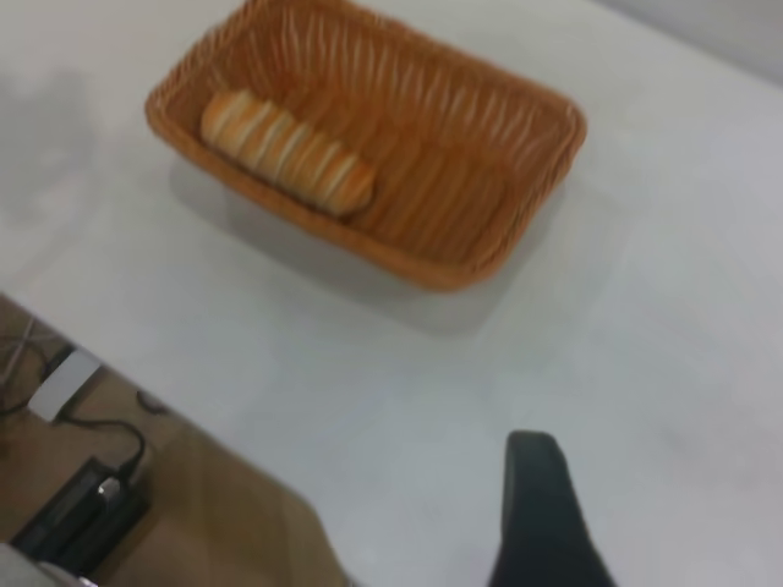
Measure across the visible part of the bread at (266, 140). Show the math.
Actual span ~ 14.6 cm
Endpoints: (206, 105), (369, 200)
Apparent span = sqrt((369 - 206)**2 + (200 - 105)**2) = 189 px
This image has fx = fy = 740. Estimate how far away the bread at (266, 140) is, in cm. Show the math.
Depth = focal length * actual span / apparent span = 740 * 14.6 / 189 = 57.2 cm
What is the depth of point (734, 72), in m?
0.708
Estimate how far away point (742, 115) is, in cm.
68.4
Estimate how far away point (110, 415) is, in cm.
140.2
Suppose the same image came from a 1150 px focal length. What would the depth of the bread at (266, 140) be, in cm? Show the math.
Depth = focal length * actual span / apparent span = 1150 * 14.6 / 189 = 88.8 cm
